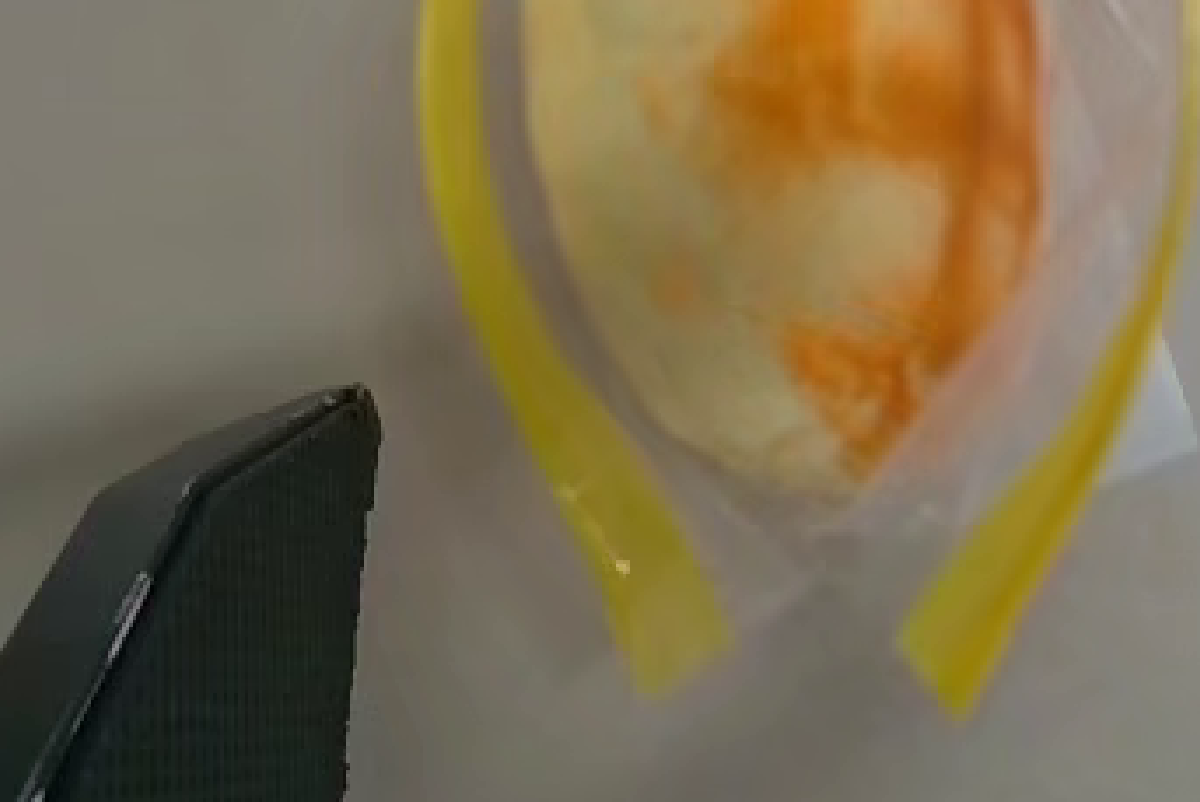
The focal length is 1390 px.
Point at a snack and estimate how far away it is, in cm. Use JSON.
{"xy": [785, 110], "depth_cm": 14.0}
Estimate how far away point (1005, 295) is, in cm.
15.5
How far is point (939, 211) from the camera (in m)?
0.146
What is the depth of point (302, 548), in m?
0.089
